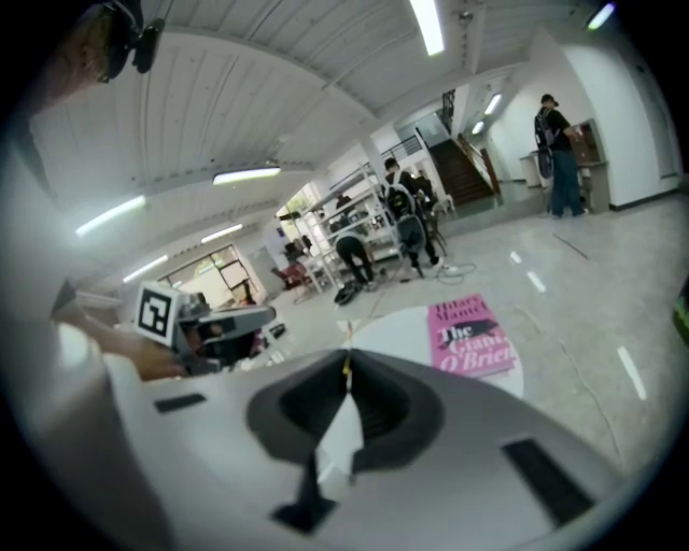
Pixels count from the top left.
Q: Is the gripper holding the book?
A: No, the book is lying beyond the gripper and is not held by it.
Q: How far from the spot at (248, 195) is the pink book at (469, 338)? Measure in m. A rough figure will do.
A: 4.7 meters
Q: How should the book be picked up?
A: Grip it firmly by an edge and lift it gently so the cover and pages don't bend.
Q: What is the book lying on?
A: A round white surface.
